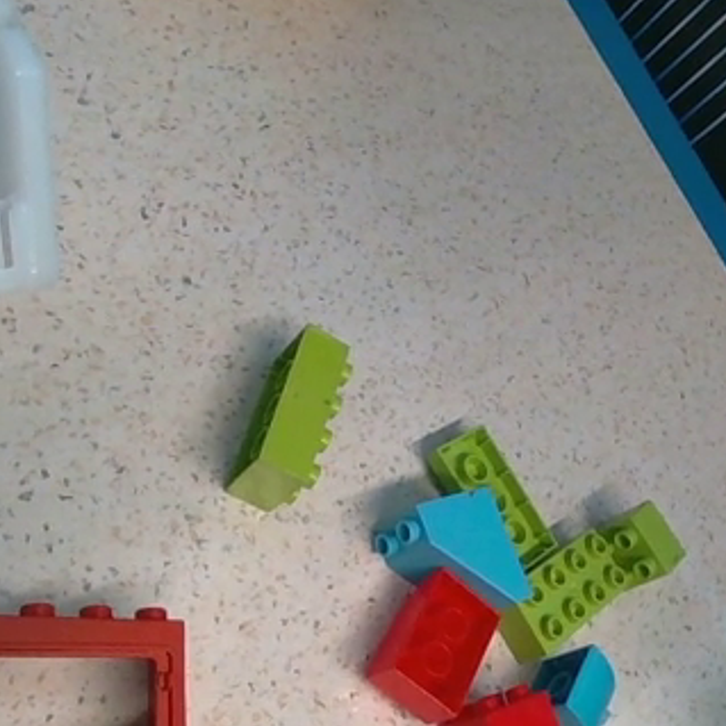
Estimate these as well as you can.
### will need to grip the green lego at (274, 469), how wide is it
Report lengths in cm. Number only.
3.0

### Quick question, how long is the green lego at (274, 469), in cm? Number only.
7.0

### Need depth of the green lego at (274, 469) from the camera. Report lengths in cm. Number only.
30.6

